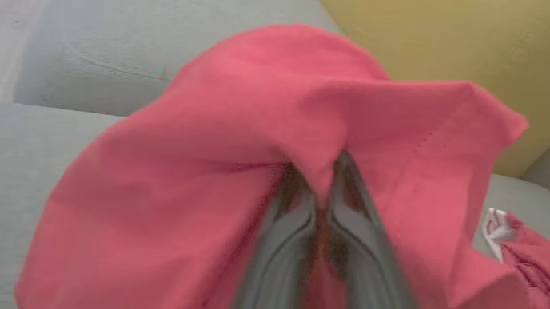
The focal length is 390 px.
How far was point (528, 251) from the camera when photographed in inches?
13.99

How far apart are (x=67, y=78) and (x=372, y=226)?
50.2 cm

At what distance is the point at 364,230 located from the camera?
0.075 metres

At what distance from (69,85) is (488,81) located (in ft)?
1.954

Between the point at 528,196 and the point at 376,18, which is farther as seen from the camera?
the point at 376,18

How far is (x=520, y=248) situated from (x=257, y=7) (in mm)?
577

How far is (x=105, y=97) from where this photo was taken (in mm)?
496

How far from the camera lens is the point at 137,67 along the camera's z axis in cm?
50.6

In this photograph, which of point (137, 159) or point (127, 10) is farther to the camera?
point (127, 10)

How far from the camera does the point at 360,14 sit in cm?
89.8

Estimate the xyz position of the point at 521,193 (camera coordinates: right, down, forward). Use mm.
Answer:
(396, 65, 591)

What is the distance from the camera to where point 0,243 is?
9.89 inches

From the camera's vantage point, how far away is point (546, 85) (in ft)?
1.936

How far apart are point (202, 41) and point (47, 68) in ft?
0.642

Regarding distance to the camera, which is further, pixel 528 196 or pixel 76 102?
pixel 528 196

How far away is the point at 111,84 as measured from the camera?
0.495 metres

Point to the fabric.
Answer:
(193, 182)

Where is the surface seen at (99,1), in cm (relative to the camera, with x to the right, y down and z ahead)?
(-24.5, -21.5, 56.1)
